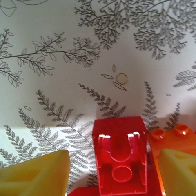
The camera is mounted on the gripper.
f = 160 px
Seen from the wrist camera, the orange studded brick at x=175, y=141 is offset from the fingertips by 0.04m right.
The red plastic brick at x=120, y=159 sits 0.10m from the camera.
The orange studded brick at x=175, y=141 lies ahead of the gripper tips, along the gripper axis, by 0.01m.
